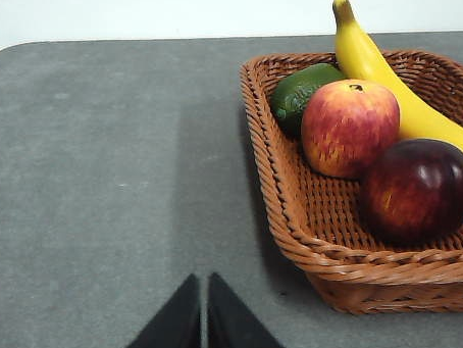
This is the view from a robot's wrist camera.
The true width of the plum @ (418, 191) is 6.8 centimetres.
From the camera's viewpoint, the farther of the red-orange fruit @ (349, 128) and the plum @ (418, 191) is the red-orange fruit.
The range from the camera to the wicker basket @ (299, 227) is 22.9 centimetres.
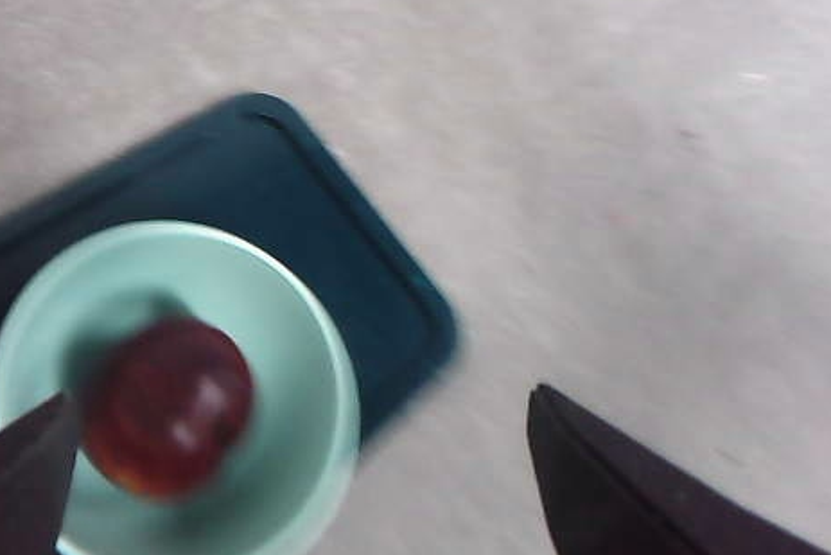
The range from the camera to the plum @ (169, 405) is 28.6 centimetres.
